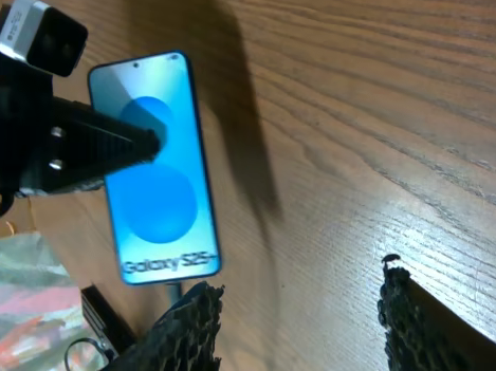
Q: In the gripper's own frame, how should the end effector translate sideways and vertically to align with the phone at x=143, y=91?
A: 100 millimetres left / 28 millimetres up
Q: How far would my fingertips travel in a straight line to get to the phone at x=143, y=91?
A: 197 millimetres
